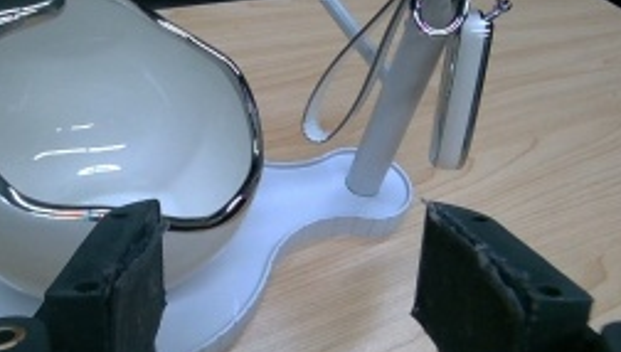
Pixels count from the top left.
1. How much distance separates the camera from the white stand @ (x=237, y=286)?
(A) 246 millimetres
(B) 120 millimetres
(A) 246 millimetres
2. How far do you reckon the white post @ (x=402, y=65) is from the spot at pixel (x=572, y=8)?
(A) 787 millimetres
(B) 429 millimetres
(B) 429 millimetres
3. For my depth test, please say which of the spot at pixel (x=316, y=65) and the spot at pixel (x=213, y=114) is the farther object.
(A) the spot at pixel (x=213, y=114)
(B) the spot at pixel (x=316, y=65)
(B) the spot at pixel (x=316, y=65)
4. What's the distance from my viewpoint to the glossy white egg-shaped bowl @ (x=89, y=148)?
(A) 62 millimetres
(B) 124 millimetres
(C) 248 millimetres
(C) 248 millimetres
5. i need the depth for the flat white tag @ (x=462, y=89)
(A) 318 millimetres
(B) 226 millimetres
(B) 226 millimetres
